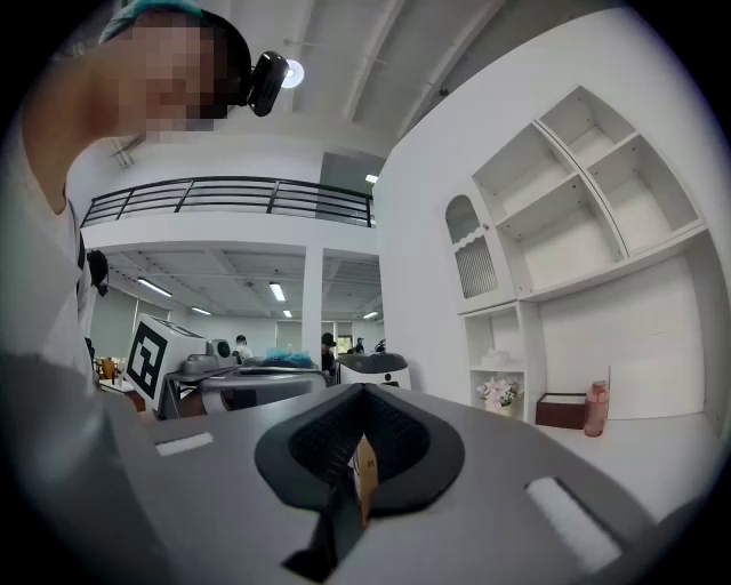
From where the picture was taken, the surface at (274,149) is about 274.5 centimetres away.
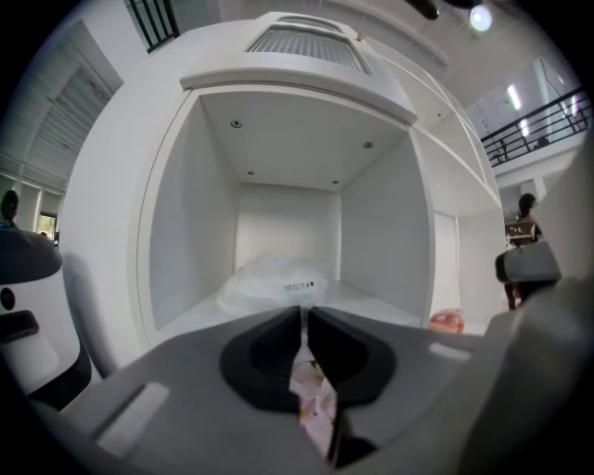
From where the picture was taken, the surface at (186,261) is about 12.5 centimetres away.
